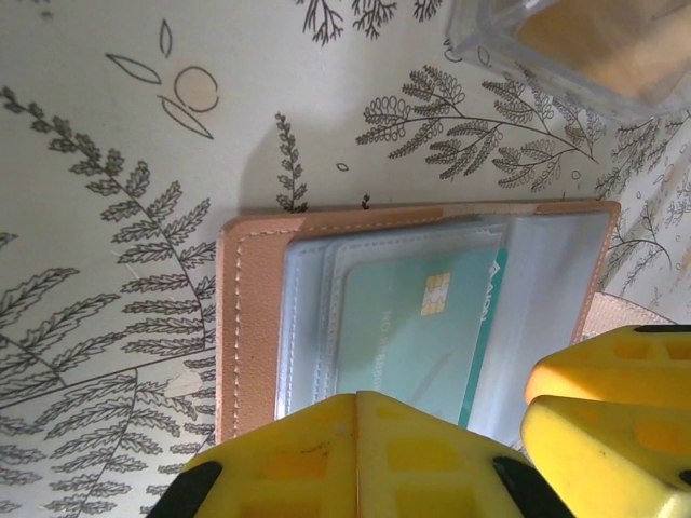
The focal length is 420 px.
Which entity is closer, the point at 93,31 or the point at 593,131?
the point at 93,31

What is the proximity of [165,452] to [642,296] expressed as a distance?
253 millimetres

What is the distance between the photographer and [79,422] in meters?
0.078

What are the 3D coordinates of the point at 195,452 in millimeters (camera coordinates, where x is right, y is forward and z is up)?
(-35, 95, -44)

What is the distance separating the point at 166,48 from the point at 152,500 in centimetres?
9.2

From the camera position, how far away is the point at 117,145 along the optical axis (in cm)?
6.7

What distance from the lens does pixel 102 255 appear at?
0.071 meters

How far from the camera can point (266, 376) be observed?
3.60 inches

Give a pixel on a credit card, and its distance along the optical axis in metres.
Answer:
(416, 324), 0.109 metres

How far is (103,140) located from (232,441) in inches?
2.10

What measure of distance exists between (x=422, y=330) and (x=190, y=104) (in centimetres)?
7.6

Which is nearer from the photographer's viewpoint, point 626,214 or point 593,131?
point 593,131

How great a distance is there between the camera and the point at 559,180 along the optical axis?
146 mm

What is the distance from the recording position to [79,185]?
6.6 centimetres

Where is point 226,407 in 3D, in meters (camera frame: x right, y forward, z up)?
(-0.026, 0.090, -0.032)

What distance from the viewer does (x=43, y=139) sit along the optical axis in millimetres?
61

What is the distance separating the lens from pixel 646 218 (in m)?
0.201

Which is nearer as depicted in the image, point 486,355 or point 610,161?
point 486,355
